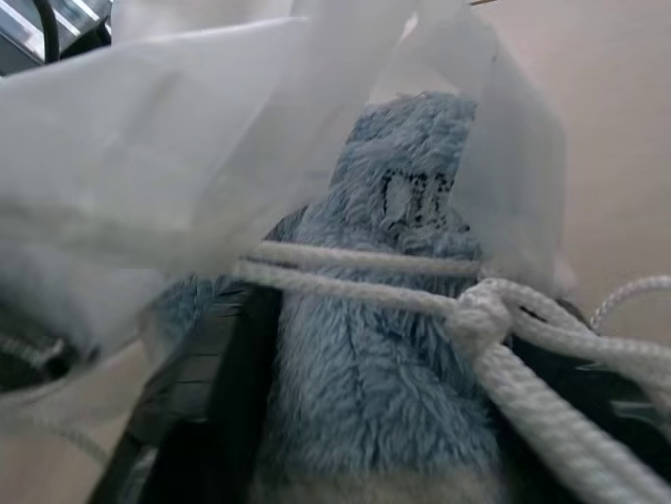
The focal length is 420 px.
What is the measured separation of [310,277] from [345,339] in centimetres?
1.3

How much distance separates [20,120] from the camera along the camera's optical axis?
0.090 metres

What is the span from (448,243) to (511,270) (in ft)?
0.046

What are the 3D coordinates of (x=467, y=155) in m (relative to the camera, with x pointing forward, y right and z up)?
(0.080, 0.027, 0.019)

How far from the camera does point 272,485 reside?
0.065 m

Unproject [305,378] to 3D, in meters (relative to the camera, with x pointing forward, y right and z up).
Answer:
(0.065, -0.004, -0.020)

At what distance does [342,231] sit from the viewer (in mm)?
80

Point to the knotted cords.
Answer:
(478, 315)

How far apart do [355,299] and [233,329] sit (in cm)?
2.0

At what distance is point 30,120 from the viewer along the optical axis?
3.52 inches

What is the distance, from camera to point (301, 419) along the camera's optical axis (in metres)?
0.064

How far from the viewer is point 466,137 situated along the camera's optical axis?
0.082 metres

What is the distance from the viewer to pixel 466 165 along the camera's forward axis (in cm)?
8.0

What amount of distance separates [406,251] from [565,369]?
3.1 centimetres

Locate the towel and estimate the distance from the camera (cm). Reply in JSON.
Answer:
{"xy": [388, 347], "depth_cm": 6.4}

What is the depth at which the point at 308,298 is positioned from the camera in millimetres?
71

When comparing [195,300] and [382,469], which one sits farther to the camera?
[195,300]

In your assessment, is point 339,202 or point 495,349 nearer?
point 495,349
